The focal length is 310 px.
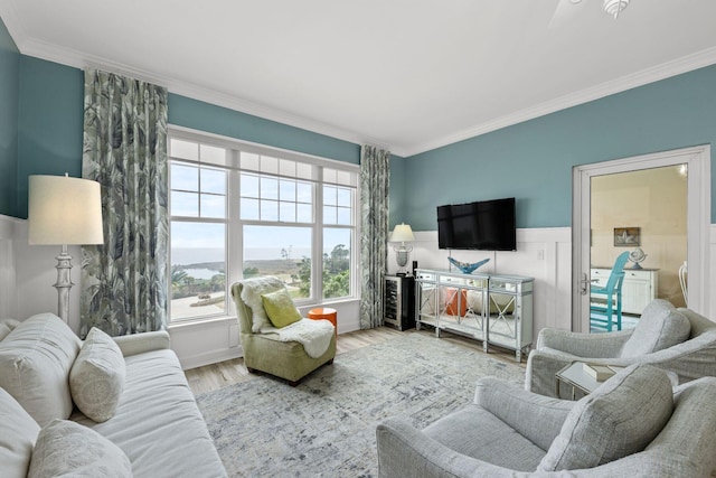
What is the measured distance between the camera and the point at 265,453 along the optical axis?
1.86 meters

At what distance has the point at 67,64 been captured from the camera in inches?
101

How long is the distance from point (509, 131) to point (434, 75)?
1530mm

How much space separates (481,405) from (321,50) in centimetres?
271

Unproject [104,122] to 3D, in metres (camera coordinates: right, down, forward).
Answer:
(-2.21, -1.01, 2.67)

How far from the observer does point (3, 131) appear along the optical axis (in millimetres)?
2131

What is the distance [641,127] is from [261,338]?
4047 mm

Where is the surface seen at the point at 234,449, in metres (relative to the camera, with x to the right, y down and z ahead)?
(-0.76, 1.30, 1.89)

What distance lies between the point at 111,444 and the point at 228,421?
1.31 m

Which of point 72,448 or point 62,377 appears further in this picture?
point 62,377

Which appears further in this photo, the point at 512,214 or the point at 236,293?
the point at 512,214

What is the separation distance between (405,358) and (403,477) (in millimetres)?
2350

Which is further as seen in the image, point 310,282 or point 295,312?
point 310,282

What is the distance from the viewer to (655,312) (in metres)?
1.89

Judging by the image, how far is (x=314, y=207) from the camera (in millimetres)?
4180

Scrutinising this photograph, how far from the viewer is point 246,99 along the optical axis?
11.0 ft

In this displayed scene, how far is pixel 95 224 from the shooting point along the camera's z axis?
2.16 m

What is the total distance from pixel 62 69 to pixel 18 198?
44.0 inches

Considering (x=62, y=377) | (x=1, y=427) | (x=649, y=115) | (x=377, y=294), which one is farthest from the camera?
(x=377, y=294)

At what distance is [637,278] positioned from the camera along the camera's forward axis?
9.73 ft

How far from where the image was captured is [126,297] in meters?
2.71

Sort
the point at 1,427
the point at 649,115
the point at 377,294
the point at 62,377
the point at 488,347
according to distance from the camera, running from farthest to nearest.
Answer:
the point at 377,294 > the point at 488,347 > the point at 649,115 > the point at 62,377 > the point at 1,427

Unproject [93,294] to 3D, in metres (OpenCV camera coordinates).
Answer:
(-2.25, 0.47, 2.60)
